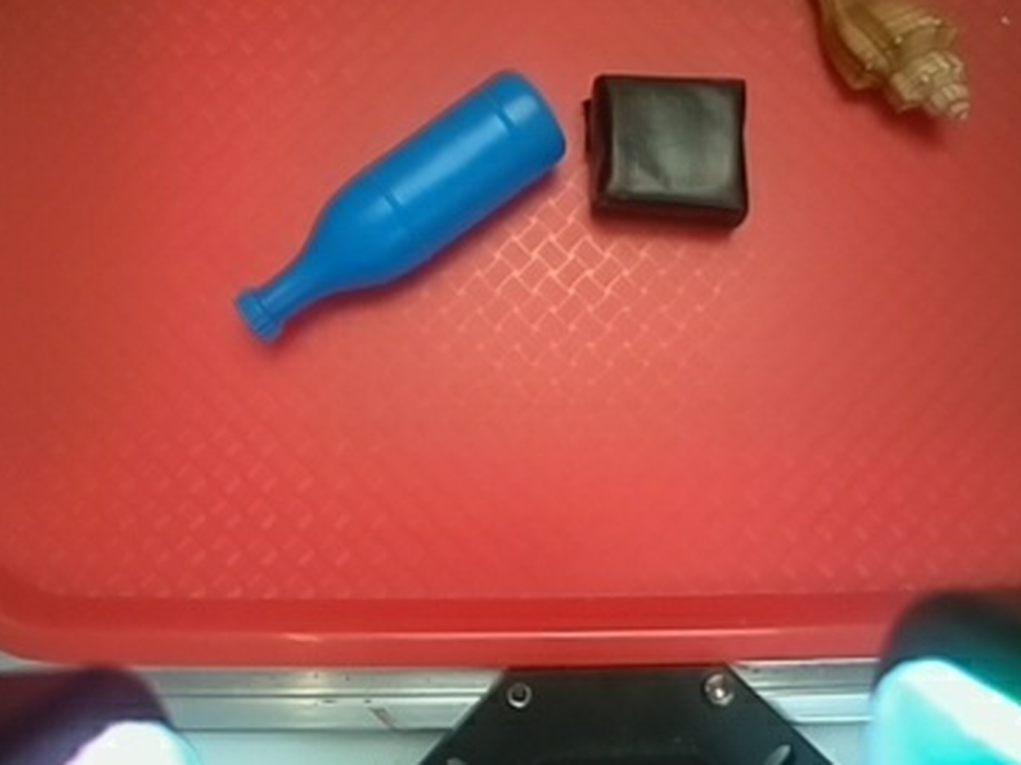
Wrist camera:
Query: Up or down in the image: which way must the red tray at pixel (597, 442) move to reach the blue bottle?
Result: up
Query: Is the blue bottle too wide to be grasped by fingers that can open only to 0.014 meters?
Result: yes
